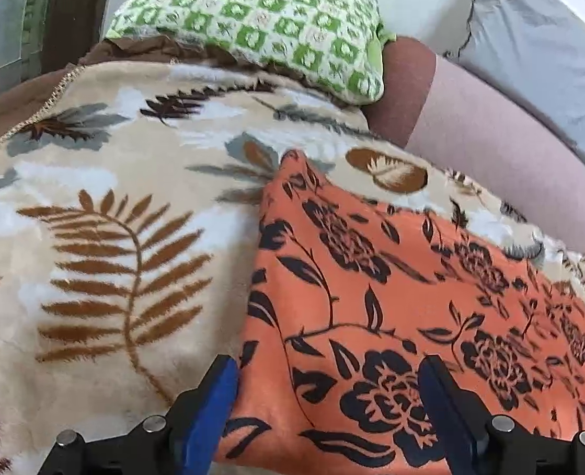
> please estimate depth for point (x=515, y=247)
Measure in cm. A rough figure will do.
42
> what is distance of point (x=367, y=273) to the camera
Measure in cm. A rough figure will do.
22
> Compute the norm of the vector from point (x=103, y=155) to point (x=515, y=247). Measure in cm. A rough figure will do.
57
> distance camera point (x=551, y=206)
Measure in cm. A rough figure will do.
56
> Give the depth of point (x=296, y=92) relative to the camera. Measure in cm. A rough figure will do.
47
